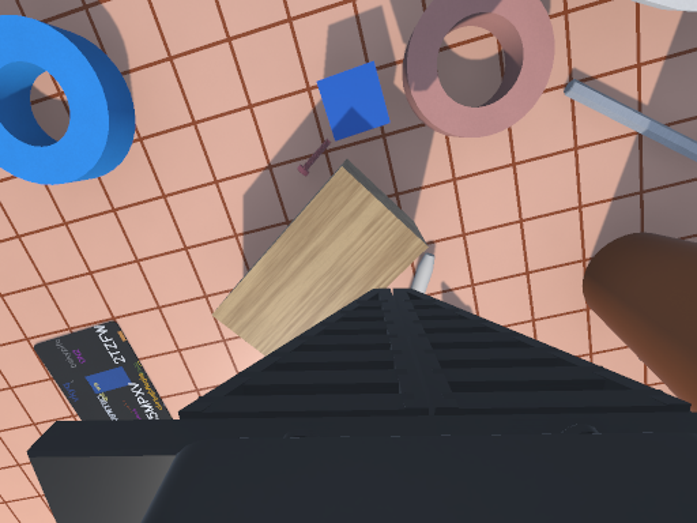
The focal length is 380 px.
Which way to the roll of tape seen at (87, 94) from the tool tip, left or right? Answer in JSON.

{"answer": "left"}

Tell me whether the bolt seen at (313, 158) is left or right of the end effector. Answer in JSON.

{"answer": "left"}

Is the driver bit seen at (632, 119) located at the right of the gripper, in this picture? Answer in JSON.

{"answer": true}

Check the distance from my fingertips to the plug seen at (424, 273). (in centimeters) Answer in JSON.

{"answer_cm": 8.1}

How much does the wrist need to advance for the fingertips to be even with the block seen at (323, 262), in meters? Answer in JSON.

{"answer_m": 0.041}

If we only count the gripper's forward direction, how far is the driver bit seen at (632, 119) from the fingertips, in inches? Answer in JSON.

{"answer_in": 3.0}

